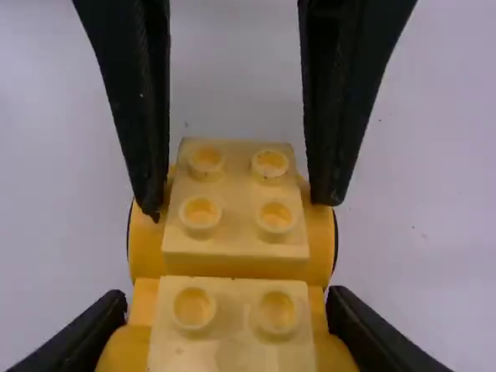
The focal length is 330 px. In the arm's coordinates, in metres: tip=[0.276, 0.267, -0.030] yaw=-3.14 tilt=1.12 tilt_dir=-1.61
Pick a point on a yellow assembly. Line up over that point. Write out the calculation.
Yellow assembly: at (237, 241)
Going straight down, the gripper lands at: (230, 307)
Gap right in the image: about -0.001 m
Gap up in the image: about 0.003 m
Image right, in the arm's axes = (cos(yaw), sin(yaw)) = (cos(-3.14), sin(-3.14)) = (-1.000, -0.002)
Image up, in the arm's axes = (-sin(yaw), cos(yaw)) = (0.002, -1.000)
Move = gap right * image right + gap up * image up = -0.001 * (-1.000, -0.002) + 0.003 * (0.002, -1.000) = (0.001, -0.003) m
Goal = tip + move = (0.276, 0.267) + (0.001, -0.003) = (0.277, 0.264) m
Length of the move = sqrt(0.001^2 + (-0.003)^2) = 0.003 m
Already lined up (within 0.02 m)? 0.003 < 0.02, so yes
